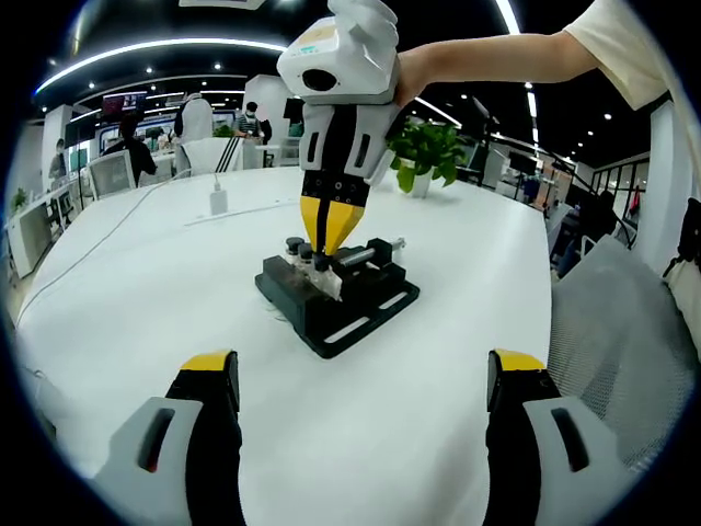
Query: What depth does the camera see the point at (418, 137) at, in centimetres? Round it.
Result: 67 centimetres
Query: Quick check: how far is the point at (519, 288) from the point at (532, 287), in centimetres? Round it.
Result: 4 centimetres
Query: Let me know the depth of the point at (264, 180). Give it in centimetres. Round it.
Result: 78 centimetres
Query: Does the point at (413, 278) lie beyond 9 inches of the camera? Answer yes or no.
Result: yes
